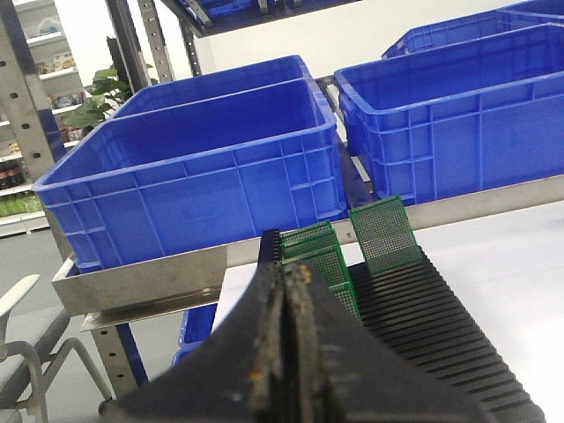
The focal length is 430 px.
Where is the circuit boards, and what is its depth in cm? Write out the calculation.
Pixel: (385, 233)
Edge pixels: (374, 202), (396, 266)
Apparent size = √((396 - 374)² + (266 - 202)²) = 68 px
True size ≈ 7.3 cm
Depth = focal length × true size / apparent size = 430 × 7.3 / 68 = 46.2 cm
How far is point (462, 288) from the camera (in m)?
0.46
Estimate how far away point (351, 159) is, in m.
0.80
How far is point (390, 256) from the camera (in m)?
0.47
